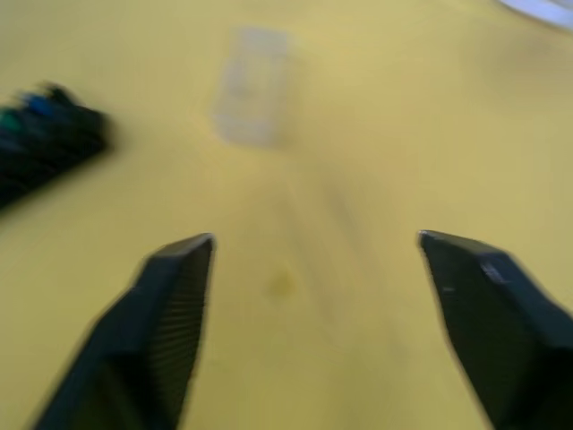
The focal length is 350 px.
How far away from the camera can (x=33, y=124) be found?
0.619ft

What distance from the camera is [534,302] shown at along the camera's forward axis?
63 mm

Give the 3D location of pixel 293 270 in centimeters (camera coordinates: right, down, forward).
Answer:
(0.3, 2.8, 17.7)

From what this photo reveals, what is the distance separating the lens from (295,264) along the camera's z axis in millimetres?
179

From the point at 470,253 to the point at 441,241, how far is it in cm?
1.7

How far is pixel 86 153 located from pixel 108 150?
13mm

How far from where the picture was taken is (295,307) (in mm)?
159

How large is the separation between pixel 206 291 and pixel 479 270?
6.8 cm

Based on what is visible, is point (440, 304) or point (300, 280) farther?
point (300, 280)

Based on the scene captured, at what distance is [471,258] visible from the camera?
75mm

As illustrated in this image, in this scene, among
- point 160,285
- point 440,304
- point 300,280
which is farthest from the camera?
point 300,280

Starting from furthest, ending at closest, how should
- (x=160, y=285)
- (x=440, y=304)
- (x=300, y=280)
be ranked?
(x=300, y=280) → (x=440, y=304) → (x=160, y=285)

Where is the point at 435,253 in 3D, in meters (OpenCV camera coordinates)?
(0.040, 0.010, 0.096)

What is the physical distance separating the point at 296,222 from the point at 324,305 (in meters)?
0.053

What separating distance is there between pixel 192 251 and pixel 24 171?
0.526 feet

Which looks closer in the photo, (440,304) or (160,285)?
(160,285)

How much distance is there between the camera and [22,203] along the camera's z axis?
0.192 metres

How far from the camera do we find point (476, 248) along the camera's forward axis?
0.256 ft

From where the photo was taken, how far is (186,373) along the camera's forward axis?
0.075 metres

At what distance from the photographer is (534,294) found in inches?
2.54

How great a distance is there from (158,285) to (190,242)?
2.7 cm

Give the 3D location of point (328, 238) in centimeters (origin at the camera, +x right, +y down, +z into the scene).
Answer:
(2.2, 1.3, 19.0)
